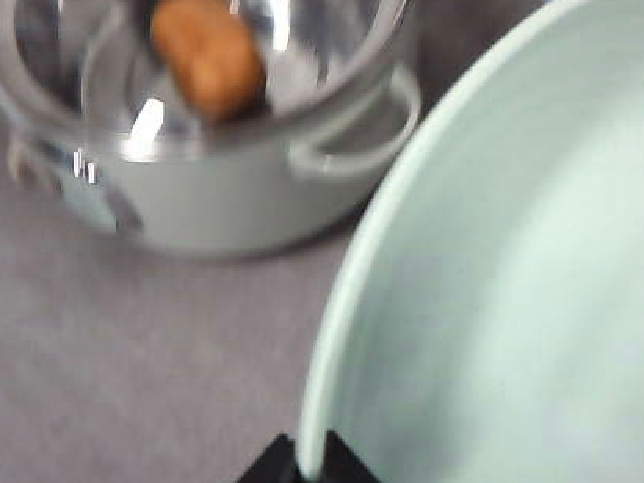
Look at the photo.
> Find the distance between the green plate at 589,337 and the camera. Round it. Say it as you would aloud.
Seventeen centimetres
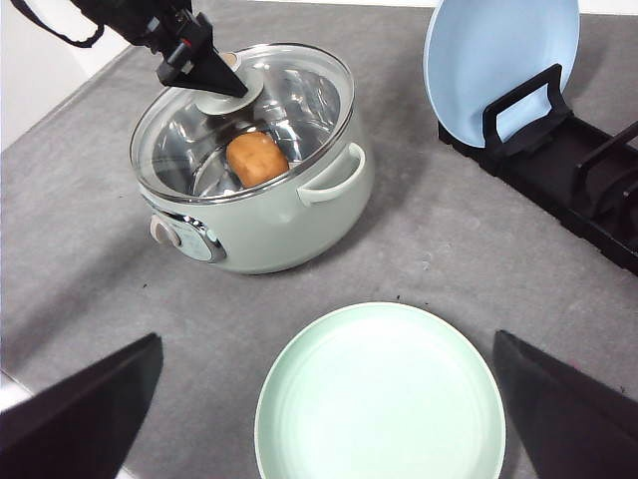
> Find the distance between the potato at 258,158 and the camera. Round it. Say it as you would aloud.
Forty-eight centimetres
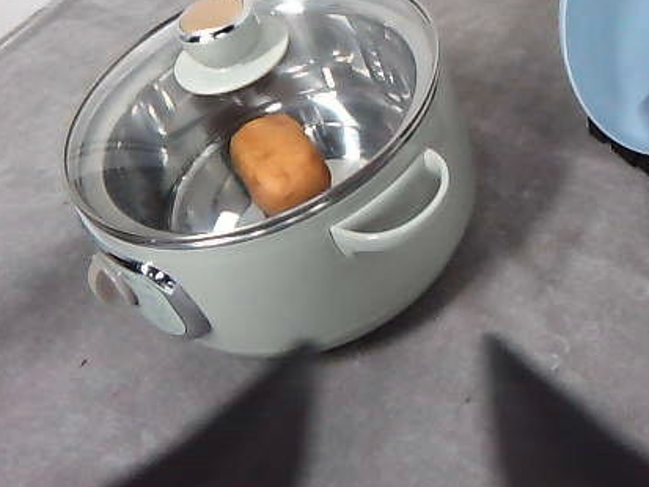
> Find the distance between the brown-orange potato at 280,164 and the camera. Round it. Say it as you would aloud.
Forty-five centimetres
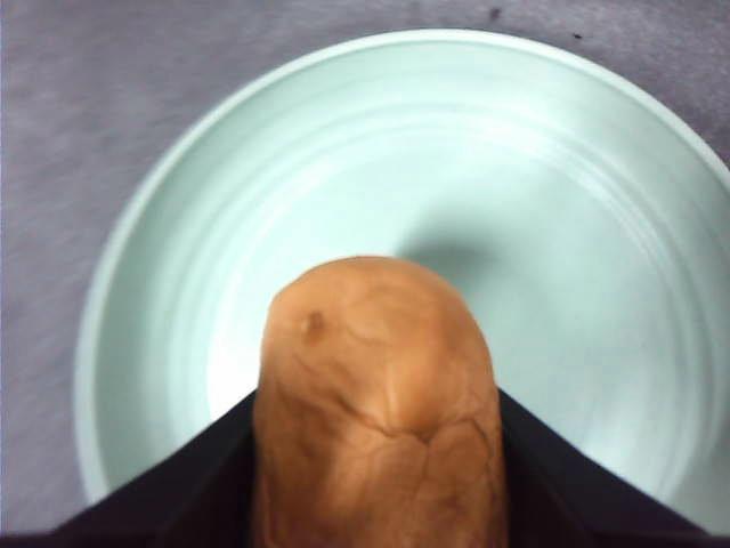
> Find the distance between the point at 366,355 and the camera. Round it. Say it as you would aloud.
Eight centimetres
